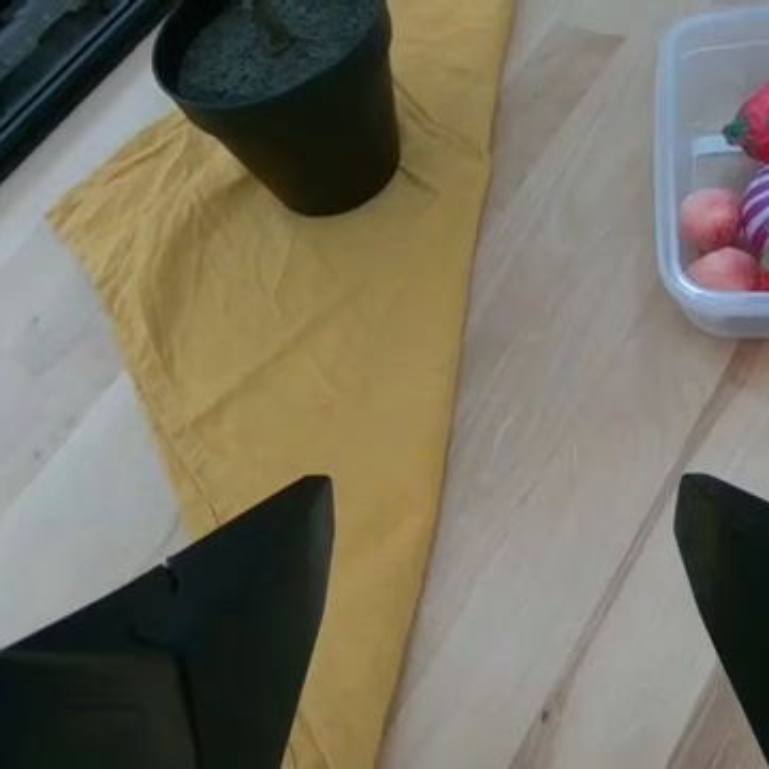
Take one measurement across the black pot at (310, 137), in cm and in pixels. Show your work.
True size ≈ 10.5 cm
Edges: (180, 107), (394, 107)
Apparent size = 394 − 180 = 214 px
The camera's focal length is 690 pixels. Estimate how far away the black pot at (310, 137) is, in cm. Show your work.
Depth = focal length × true size / apparent size = 690 × 10.5 / 214 = 33.9 cm
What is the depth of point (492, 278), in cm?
35.3
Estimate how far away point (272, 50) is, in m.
0.342
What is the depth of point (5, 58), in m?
1.876
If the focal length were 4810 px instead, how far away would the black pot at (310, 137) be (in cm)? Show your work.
Depth = focal length × true size / apparent size = 4810 × 10.5 / 214 = 236.0 cm
